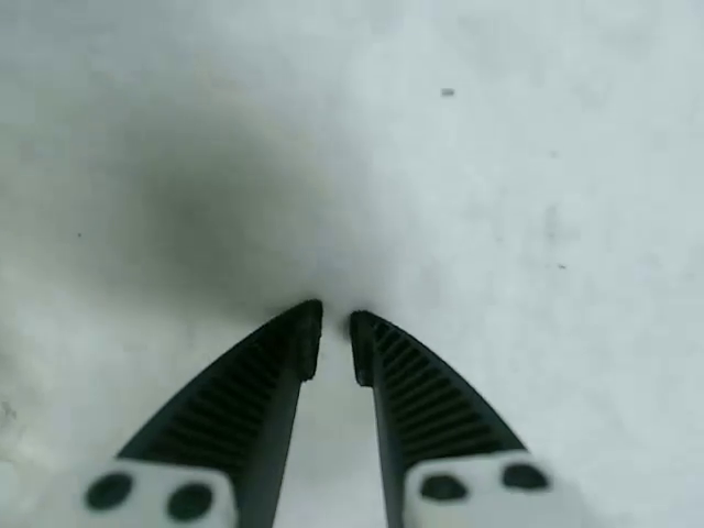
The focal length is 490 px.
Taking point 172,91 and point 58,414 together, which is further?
point 58,414

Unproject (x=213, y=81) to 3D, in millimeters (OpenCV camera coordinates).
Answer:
(-30, -37, 100)

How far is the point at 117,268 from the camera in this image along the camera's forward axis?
128mm

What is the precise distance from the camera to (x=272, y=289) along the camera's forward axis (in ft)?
0.42

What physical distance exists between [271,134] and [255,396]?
0.05m

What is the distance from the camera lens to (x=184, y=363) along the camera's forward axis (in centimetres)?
14.5

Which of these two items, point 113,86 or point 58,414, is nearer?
point 113,86

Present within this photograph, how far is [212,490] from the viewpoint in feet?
0.24

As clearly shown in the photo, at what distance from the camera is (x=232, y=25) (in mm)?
94

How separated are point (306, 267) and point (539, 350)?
0.218 ft

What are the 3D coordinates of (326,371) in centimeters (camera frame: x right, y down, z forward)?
(-1.1, 3.1, 14.3)

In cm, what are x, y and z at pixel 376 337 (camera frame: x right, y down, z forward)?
(0.3, 1.7, 11.8)

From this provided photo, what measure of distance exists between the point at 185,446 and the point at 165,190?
0.193ft

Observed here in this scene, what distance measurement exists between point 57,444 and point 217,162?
12.4cm

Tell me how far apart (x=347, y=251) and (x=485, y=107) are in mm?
45

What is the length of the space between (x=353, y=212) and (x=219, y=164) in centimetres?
3.2

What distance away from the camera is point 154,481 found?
2.91 inches

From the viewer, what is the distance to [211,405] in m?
0.09

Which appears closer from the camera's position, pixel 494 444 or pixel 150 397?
pixel 494 444

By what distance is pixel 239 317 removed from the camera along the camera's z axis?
135 millimetres

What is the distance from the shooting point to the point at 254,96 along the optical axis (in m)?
0.10
